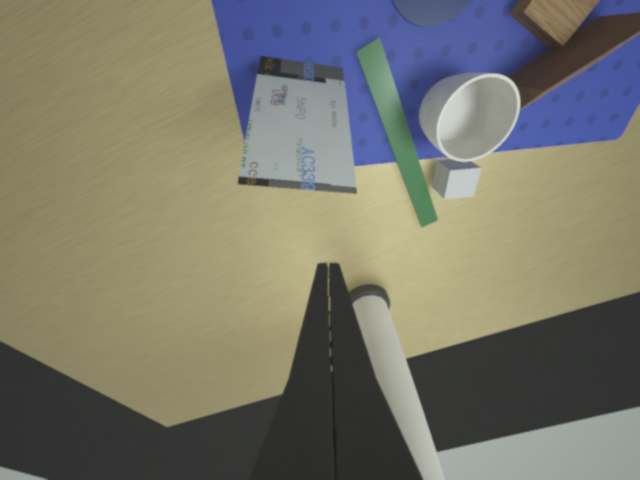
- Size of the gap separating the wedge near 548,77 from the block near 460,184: 0.067m
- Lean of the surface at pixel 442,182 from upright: 1°
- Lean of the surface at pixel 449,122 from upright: 90°
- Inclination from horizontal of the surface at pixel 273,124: 66°
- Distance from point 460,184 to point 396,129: 0.115m
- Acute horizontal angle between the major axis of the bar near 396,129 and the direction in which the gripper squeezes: 62°
